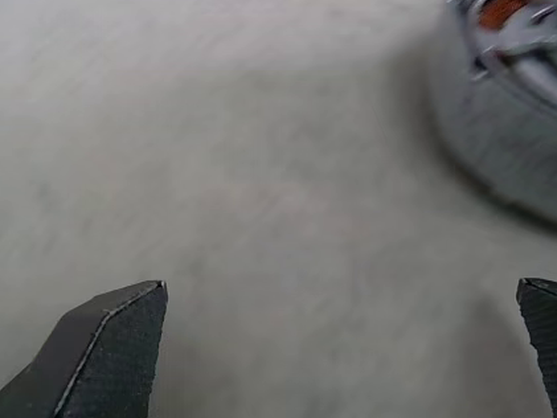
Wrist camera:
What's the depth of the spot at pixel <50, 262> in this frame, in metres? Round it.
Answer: About 0.11 m
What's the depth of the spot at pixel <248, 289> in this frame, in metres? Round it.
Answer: About 0.11 m
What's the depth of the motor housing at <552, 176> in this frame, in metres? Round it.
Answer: About 0.11 m
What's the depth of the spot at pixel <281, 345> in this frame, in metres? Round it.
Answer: About 0.10 m
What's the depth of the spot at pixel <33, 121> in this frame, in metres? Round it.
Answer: About 0.14 m
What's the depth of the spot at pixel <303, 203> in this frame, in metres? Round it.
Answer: About 0.12 m
